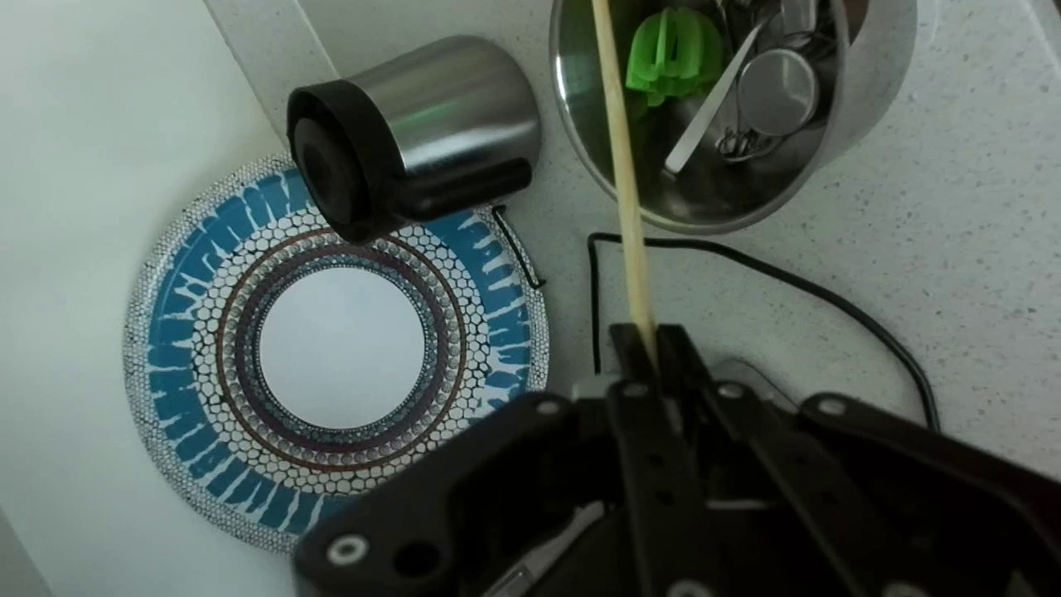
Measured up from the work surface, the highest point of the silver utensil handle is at 5.6cm.
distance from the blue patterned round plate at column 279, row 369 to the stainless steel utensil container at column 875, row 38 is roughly 57.3cm
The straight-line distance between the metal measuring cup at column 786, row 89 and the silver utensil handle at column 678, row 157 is 7.7cm.
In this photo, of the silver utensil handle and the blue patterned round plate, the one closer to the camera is the silver utensil handle.
